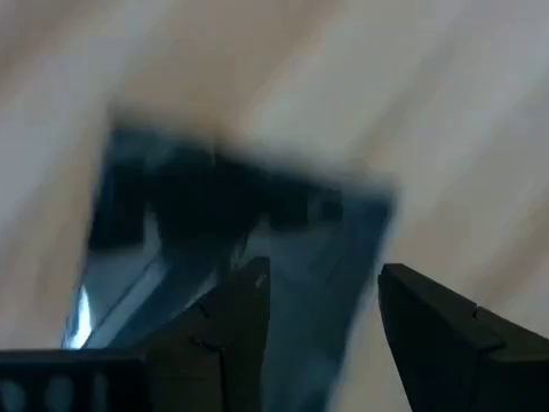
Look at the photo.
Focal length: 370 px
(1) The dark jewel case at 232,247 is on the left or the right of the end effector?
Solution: left
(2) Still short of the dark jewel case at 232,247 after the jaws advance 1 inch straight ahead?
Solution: yes
